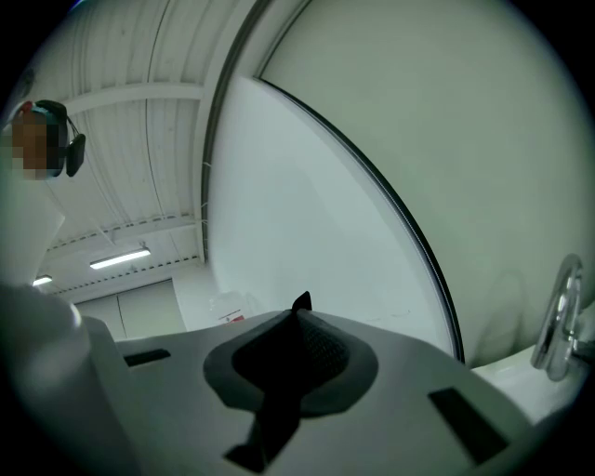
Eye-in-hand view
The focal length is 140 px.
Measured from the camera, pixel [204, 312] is 272.8 centimetres away.
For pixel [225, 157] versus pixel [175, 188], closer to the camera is pixel [225, 157].
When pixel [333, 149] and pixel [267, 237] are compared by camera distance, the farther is pixel [267, 237].
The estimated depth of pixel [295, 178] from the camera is 40.0 centimetres.
